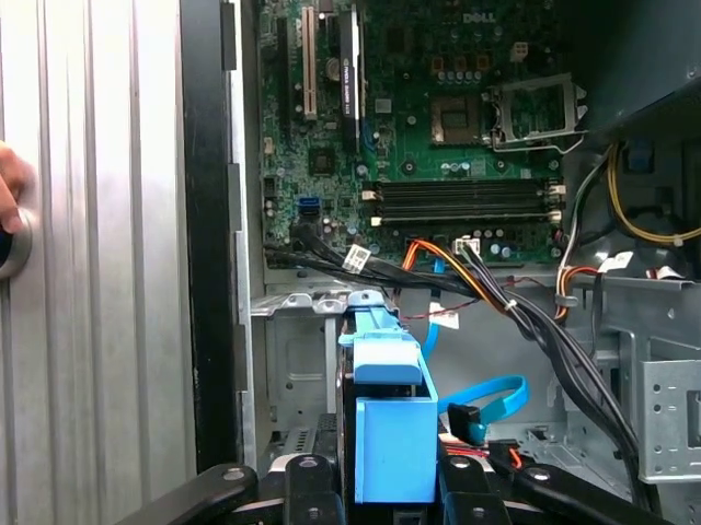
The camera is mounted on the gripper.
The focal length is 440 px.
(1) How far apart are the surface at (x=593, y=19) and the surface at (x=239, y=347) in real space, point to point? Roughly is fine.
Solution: 34 centimetres
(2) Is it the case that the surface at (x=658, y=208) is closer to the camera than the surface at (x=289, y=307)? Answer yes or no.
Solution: no
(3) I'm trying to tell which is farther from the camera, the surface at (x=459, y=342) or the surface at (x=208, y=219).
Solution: the surface at (x=459, y=342)
